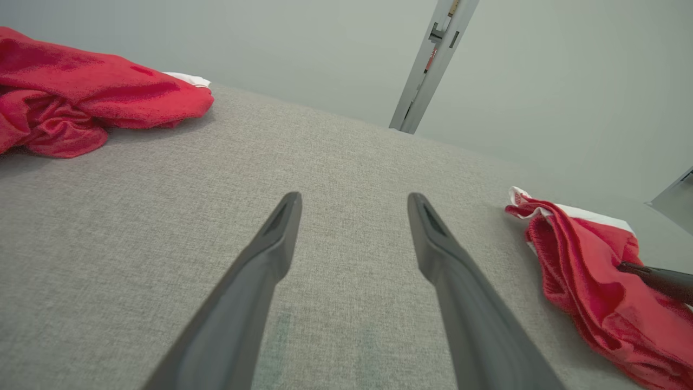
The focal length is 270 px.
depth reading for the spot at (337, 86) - 637 mm
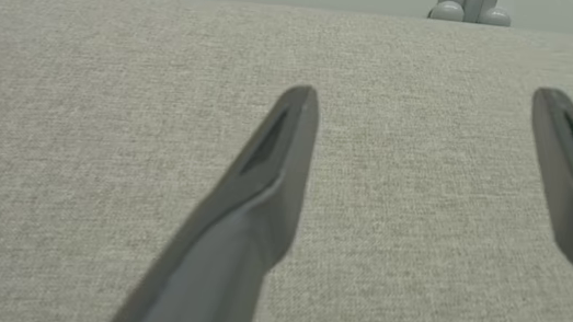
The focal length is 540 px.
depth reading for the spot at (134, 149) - 215 mm
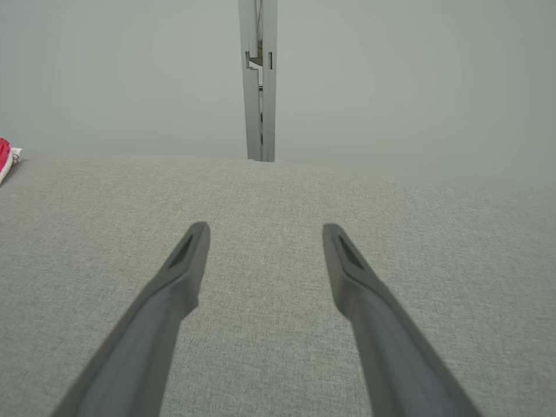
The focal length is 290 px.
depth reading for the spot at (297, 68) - 644 mm
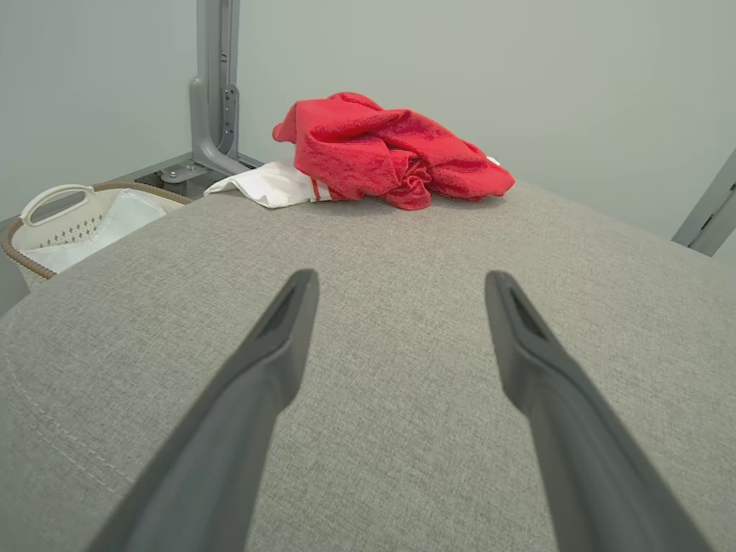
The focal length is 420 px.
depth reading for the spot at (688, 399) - 250 mm
